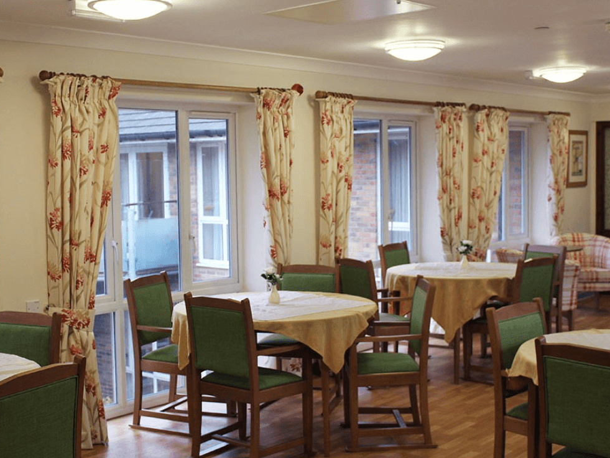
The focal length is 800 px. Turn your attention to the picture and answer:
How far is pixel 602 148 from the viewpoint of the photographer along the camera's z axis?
1087 cm

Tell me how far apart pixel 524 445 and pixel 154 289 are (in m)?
2.56

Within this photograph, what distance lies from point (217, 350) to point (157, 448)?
0.92m

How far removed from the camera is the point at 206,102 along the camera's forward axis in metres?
5.97

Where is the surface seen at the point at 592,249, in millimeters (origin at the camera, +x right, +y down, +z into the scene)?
(3554, 257, 10019)

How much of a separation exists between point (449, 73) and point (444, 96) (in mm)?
320

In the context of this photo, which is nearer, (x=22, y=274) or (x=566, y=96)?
(x=22, y=274)

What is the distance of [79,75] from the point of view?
4.86m

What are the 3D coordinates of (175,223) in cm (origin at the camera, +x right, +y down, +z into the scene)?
(-98, -4, 596)

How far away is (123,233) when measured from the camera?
564cm

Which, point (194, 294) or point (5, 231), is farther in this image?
point (194, 294)

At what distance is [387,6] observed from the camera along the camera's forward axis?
4406 millimetres

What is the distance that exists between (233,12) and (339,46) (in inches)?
61.5

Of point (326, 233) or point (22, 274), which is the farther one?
point (326, 233)

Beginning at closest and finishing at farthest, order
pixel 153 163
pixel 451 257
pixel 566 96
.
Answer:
pixel 153 163 → pixel 451 257 → pixel 566 96

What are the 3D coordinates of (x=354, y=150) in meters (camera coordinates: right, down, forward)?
(0.46, -0.73, 7.52)

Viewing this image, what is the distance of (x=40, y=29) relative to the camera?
15.6 feet

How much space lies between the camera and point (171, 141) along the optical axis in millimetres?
5904

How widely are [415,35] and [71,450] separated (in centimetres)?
367

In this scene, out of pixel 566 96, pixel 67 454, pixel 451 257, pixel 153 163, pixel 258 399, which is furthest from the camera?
pixel 566 96

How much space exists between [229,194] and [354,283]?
1239 millimetres

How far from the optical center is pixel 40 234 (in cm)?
483

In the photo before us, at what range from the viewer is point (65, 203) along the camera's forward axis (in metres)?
4.80
